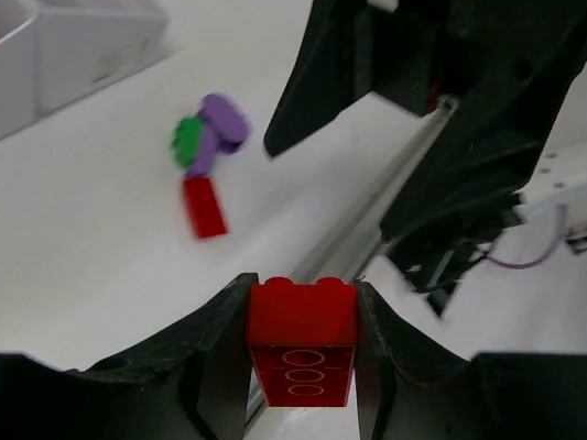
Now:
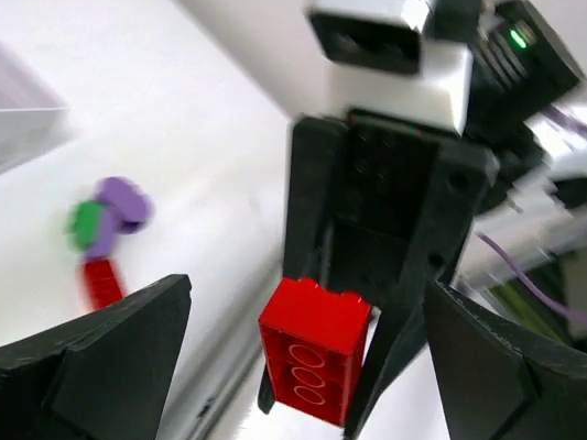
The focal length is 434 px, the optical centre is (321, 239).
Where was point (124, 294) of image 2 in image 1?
[222, 214]
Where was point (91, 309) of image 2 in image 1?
[191, 226]
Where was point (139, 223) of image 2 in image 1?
[237, 144]
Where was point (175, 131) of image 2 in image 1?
[276, 48]
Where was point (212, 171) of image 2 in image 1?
hidden
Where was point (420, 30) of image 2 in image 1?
out of view
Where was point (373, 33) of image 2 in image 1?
moved
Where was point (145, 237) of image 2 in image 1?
[243, 158]
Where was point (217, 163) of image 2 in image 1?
hidden
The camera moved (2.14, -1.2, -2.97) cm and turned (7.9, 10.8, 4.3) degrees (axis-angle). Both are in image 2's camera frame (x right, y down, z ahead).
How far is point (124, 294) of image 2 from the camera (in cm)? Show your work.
Same point in image 1: (222, 214)
Lens distortion: small
Corrected for the turn = (222, 214) rotated by (-7.9, -10.8, -4.3) degrees = (131, 286)
Shift in y = 286 − 294 = -8 px, too small to triangulate
Estimated depth ≈ 44.5 cm
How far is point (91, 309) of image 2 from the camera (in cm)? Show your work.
Same point in image 1: (191, 226)
Lens distortion: small
Corrected for the turn = (191, 226) rotated by (-7.9, -10.8, -4.3) degrees = (96, 301)
Shift in y = 301 − 309 = -8 px, too small to triangulate
Estimated depth ≈ 43.3 cm
